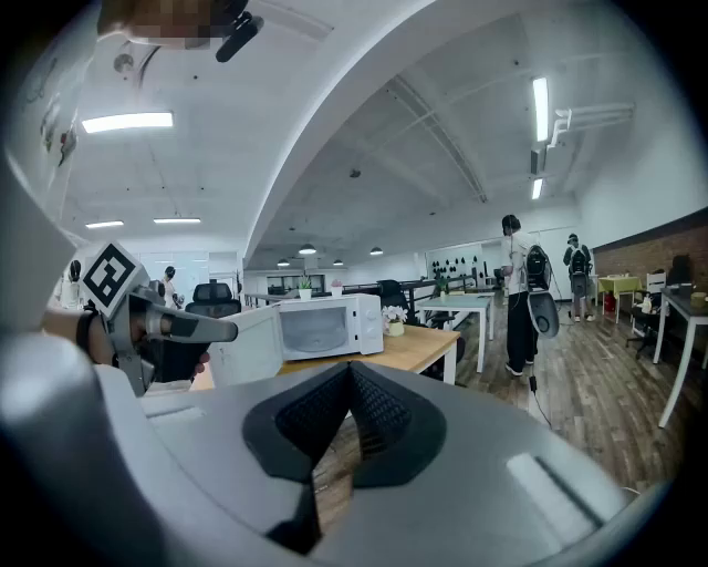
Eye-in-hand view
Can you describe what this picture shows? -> A wide-angle view past a gripper's jaws shows a large indoor room with a white microwave standing open on a wooden table, other tables around, and people wearing backpacks in the background.
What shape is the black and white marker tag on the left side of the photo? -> A square, tilted like a diamond
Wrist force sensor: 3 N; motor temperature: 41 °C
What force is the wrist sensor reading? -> The wrist force sensor reads 3 N.
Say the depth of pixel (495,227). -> 3.68 m
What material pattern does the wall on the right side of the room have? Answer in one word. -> Brick
